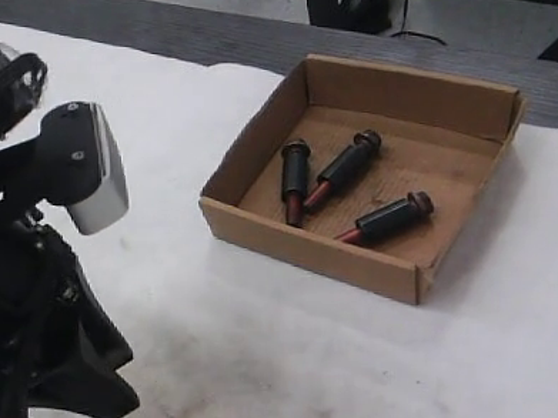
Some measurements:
1. Which side border of the image, left or right, has more space between it and the brown cardboard box at (447, 127)?
A) right B) left
B
2. If you covered the left half of this photo with your hand, would most of the brown cardboard box at (447, 127) still be visible?
A) no B) yes
B
